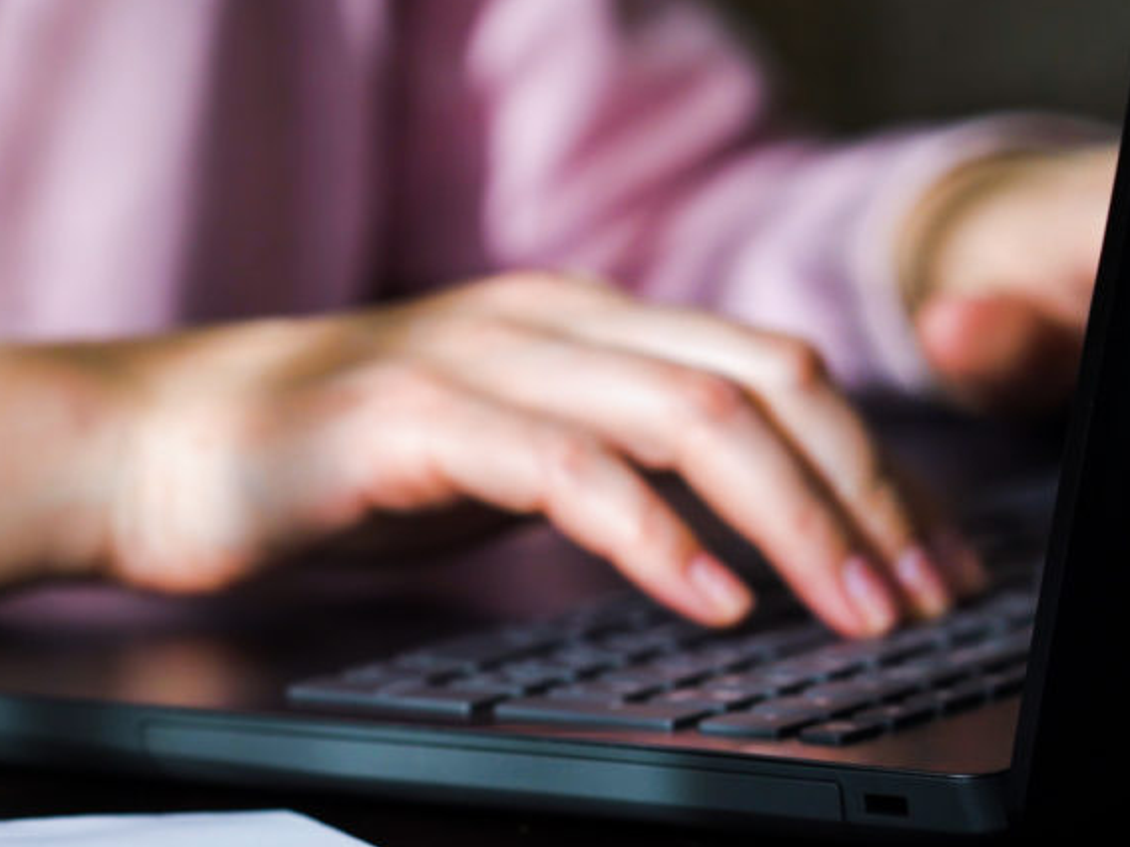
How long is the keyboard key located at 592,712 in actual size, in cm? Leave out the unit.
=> 4.0
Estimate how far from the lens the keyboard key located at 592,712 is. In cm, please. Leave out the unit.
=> 59.1
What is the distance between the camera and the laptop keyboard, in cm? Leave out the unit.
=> 64.4
